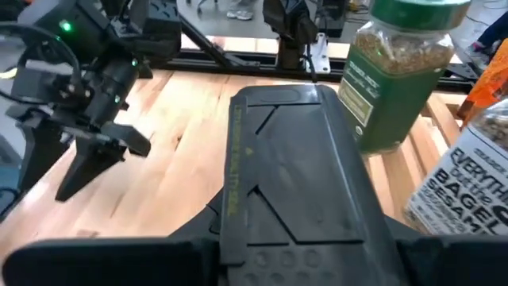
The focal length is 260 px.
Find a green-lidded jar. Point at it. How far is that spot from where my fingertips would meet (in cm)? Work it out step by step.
Where the fingertips would meet: at (277, 187), depth ≈ 10.9 cm
Green-lidded jar: at (401, 51), depth ≈ 13.9 cm
Ahead = object depth - fingertip depth = 13.9 - 10.9 = 3.0 cm
Right of the fingertips ≈ 7.0 cm
Down from the fingertips ≈ -6.8 cm
Distance = sqrt(ahead^2 + right^2 + down^2) = sqrt(3.0^2 + 7.0^2 + (-6.8)^2) = 10.2 cm
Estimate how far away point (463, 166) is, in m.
0.12
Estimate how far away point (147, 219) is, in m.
0.34
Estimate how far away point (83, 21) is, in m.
0.29
